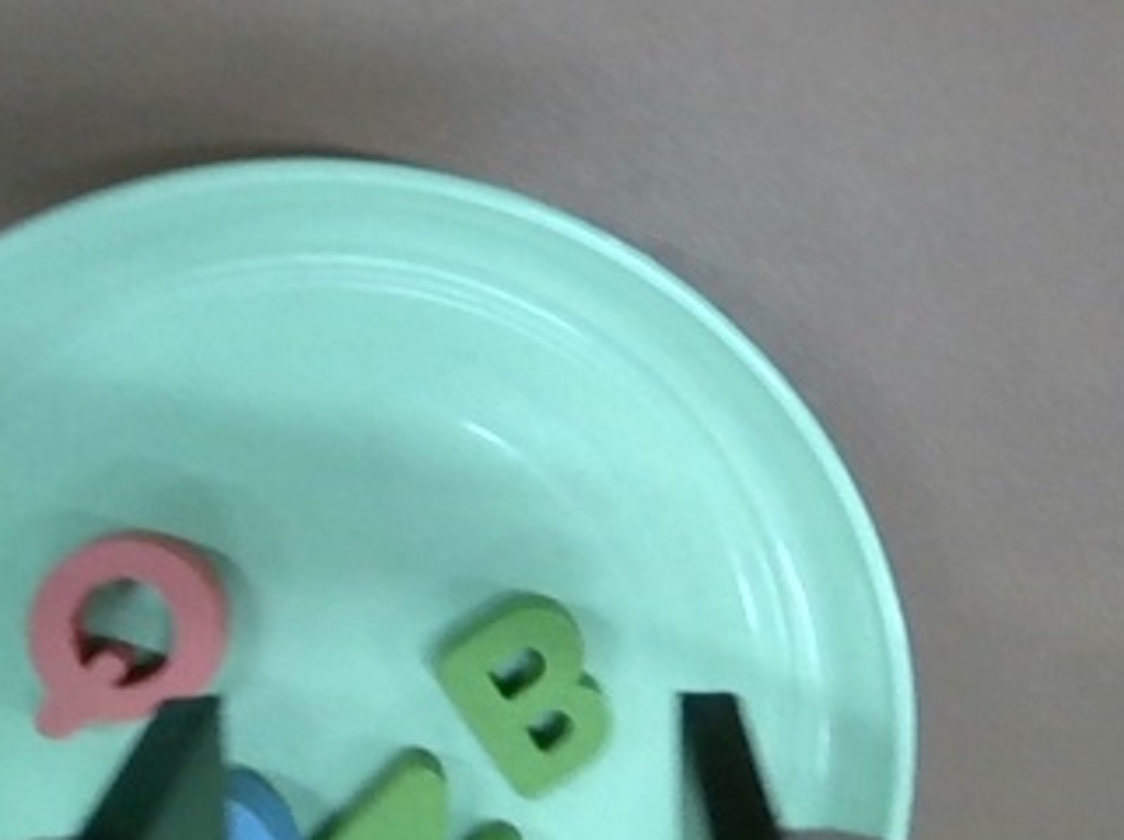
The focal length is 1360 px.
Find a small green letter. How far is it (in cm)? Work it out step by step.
Pixel: (516, 680)
Opposite edges: (483, 618), (584, 765)
Apparent size = √((584 - 483)² + (765 - 618)²) = 178 px
True size ≈ 3.2 cm
Distance from the camera = focal length × true size / apparent size = 1360 × 3.2 / 178 = 24.4 cm
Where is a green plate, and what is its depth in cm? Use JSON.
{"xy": [400, 390], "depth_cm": 22.8}
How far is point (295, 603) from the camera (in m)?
0.23
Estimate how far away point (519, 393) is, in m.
0.23
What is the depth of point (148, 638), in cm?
23.2
